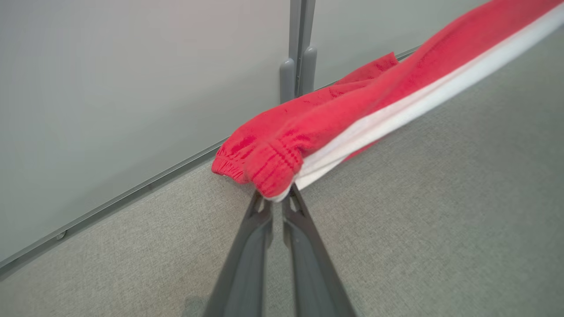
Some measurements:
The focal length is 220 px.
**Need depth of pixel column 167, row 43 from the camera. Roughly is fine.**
around 32 cm

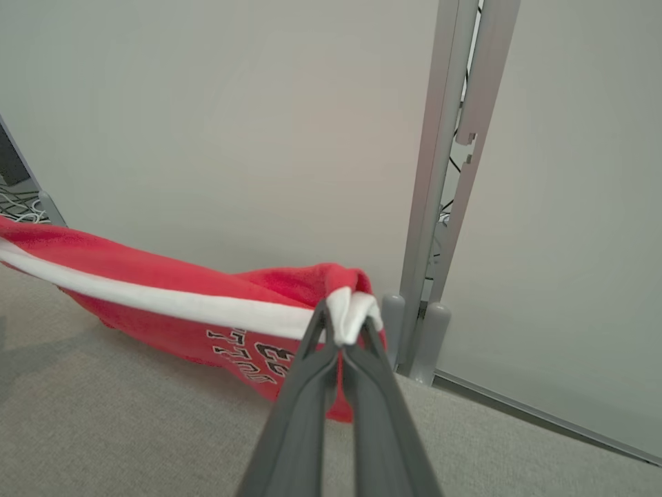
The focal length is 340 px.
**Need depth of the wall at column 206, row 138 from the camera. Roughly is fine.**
around 53 cm

